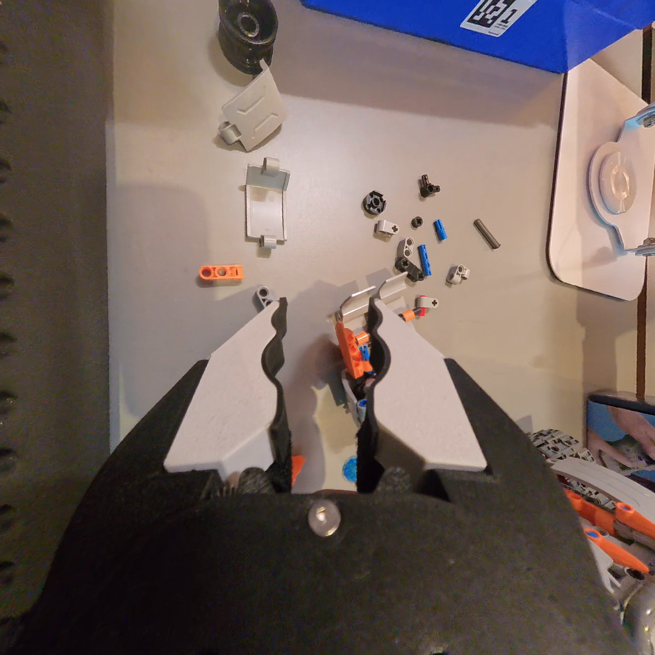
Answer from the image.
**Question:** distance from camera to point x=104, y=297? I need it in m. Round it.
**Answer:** 0.13m

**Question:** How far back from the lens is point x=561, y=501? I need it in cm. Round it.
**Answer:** 6cm

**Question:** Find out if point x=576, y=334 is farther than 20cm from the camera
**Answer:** yes

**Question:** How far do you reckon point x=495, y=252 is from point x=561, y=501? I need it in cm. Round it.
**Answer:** 23cm

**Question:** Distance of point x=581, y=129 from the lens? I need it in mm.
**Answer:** 274mm

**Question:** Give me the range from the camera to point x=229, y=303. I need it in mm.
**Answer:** 164mm

